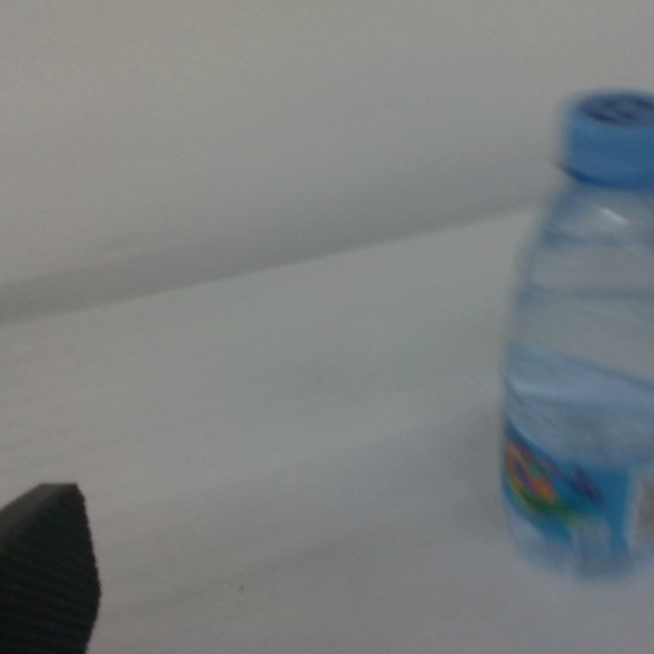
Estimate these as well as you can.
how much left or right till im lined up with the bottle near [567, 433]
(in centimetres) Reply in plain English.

Around 5.6cm to the right.

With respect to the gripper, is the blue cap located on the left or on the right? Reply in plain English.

Right, I think.

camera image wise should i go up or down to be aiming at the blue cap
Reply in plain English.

Move up in the image.

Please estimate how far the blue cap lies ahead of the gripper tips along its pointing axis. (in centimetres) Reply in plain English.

It's 12.9cm.

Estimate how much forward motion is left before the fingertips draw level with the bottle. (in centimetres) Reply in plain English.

Close to 13.2cm.

